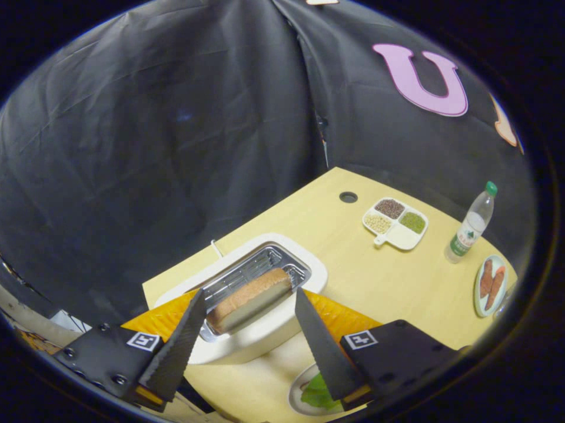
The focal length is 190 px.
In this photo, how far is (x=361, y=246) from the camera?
0.399 metres

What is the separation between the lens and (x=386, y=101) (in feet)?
1.434

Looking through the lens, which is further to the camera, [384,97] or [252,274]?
[384,97]

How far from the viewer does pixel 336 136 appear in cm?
69.3

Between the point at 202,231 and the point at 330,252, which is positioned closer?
the point at 330,252

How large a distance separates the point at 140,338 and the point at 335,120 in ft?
2.624

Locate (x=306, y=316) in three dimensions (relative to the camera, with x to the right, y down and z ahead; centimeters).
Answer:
(1.8, 7.9, 10.9)

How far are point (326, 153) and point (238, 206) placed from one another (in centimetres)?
45.9

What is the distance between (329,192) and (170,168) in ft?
1.707

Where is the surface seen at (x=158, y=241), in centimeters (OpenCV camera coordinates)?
(-47.4, 13.2, 62.6)

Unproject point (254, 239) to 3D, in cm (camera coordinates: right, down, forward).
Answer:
(-3.6, 4.2, 24.8)

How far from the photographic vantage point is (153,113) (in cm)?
41.9

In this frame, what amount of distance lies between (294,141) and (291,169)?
129 mm

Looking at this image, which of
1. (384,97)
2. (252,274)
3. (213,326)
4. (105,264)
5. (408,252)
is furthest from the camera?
(105,264)

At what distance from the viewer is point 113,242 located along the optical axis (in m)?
0.509

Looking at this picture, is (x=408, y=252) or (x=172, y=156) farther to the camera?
(x=172, y=156)

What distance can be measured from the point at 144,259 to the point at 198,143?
0.572 m

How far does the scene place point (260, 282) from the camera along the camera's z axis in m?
0.141

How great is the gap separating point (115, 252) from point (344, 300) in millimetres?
793

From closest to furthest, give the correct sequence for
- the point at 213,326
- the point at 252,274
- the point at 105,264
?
the point at 213,326 → the point at 252,274 → the point at 105,264

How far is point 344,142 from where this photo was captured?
26.83 inches

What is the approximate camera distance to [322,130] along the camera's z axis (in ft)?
2.353

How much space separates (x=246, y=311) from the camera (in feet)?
0.446
